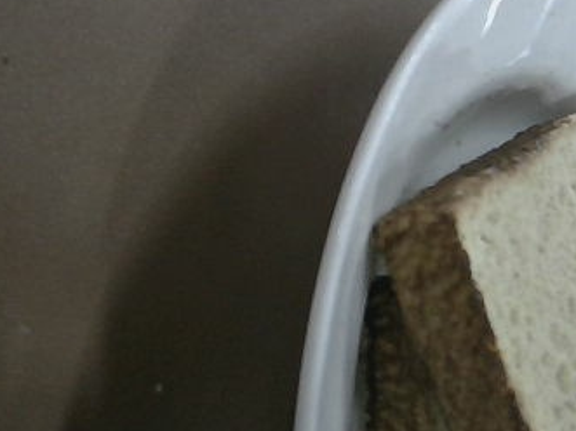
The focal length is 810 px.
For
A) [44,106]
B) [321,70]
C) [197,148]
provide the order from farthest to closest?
[321,70] > [197,148] > [44,106]

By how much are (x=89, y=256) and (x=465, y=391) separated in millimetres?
73

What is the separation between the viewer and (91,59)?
0.142 meters

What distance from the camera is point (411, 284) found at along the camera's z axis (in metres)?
0.153

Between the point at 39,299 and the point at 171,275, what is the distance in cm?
2.6

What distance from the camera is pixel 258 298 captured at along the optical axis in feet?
0.568

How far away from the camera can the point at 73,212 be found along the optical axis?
5.61 inches

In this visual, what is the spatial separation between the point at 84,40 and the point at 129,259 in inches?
1.58

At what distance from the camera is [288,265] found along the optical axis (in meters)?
0.179

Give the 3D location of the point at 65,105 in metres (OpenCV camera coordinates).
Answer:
(-0.038, -0.019, 0.140)

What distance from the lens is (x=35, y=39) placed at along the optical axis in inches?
5.31

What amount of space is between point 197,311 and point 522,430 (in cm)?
6.6

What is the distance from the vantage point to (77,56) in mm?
140

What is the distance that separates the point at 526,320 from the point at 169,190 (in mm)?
74

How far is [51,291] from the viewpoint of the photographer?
141 mm

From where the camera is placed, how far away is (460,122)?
179 millimetres

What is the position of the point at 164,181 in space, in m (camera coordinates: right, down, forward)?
(-0.023, -0.007, 0.154)

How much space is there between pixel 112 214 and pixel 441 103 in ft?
0.229

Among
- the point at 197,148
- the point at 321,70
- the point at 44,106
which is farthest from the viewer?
the point at 321,70

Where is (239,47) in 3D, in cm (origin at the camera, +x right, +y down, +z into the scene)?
(-1.0, -3.5, 16.5)

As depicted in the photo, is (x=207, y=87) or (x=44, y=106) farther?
(x=207, y=87)

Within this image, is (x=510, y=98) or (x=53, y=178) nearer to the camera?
(x=53, y=178)

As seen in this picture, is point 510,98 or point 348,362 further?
point 510,98
